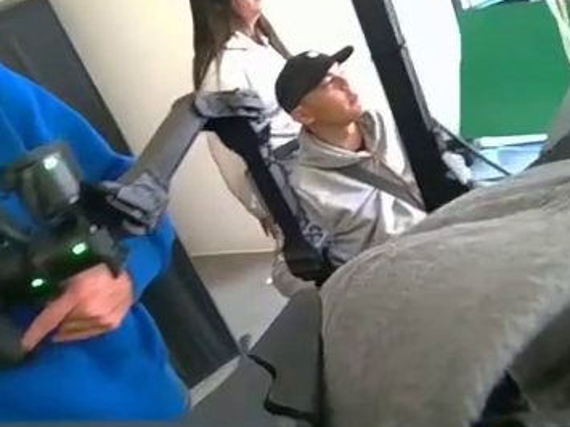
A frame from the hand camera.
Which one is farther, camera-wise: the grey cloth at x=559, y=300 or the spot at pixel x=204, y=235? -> spot at pixel x=204, y=235
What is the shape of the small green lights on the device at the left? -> Small and roughly round
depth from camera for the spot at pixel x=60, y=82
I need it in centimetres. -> 199.9
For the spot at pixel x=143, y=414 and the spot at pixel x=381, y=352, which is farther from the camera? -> spot at pixel x=143, y=414
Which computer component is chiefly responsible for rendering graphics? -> The graphics processing unit (GPU)
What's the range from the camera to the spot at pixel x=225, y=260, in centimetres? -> 399.9
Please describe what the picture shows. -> The tilted view shows a person in a blue top with a hand on a dark device with green lights, a jointed dark robotic arm, a person in a black cap and a light hooded top, another person with long hair behind, and a large grey fuzzy surface in the foreground.
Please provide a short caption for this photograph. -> People beside a robotic arm indoors
